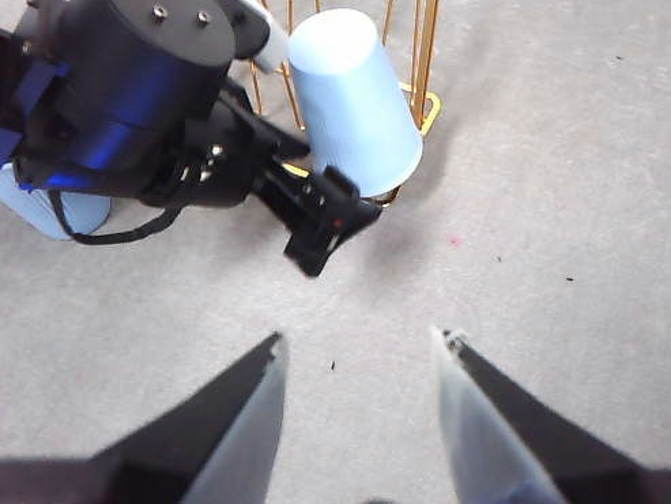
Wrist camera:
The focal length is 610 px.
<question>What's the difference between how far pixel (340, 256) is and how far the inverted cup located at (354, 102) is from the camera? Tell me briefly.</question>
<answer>Just about 91 millimetres.</answer>
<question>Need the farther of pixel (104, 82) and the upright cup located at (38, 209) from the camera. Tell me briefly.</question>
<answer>It would be the upright cup located at (38, 209).</answer>
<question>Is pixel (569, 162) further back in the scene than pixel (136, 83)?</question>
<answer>Yes</answer>
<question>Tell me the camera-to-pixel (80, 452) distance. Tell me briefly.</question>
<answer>Pixel (80, 452) sits about 396 millimetres away.</answer>
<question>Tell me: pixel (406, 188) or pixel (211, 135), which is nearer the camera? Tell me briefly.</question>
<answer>Pixel (211, 135) is closer.</answer>
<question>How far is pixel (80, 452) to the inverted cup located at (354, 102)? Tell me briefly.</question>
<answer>About 274 millimetres.</answer>
